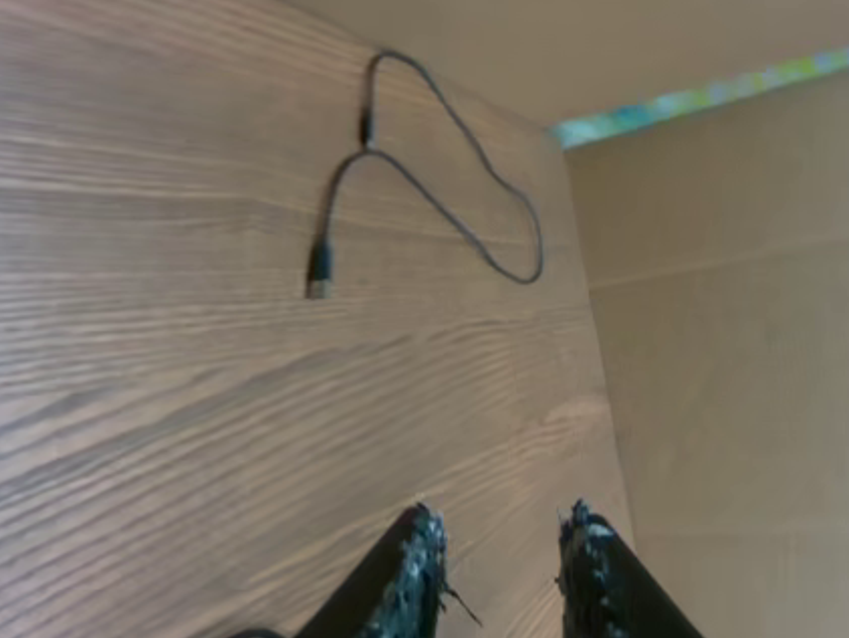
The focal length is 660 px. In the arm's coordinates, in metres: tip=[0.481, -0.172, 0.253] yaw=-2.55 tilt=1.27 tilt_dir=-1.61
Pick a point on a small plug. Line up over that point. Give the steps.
Small plug: at (321, 253)
Going straight down, the gripper lands: left of the image
Gap right in the image ~ 0.207 m
Gap up in the image ~ 0.213 m
Image right, in the arm's axes = (cos(yaw), sin(yaw)) = (cos(-2.55), sin(-2.55)) = (-0.830, -0.558)
Image up, in the arm's axes = (-sin(yaw), cos(yaw)) = (0.558, -0.830)
Move = gap right * image right + gap up * image up = 0.207 * (-0.830, -0.558) + 0.213 * (0.558, -0.830) = (-0.053, -0.292) m
Target = tip + move = (0.481, -0.172) + (-0.053, -0.292) = (0.428, -0.464) m
Distance to move = sqrt((-0.053)**2 + (-0.292)**2) = 0.297 m
Lined up before moving (within 0.02 m)? 0.297 >= 0.02, so no
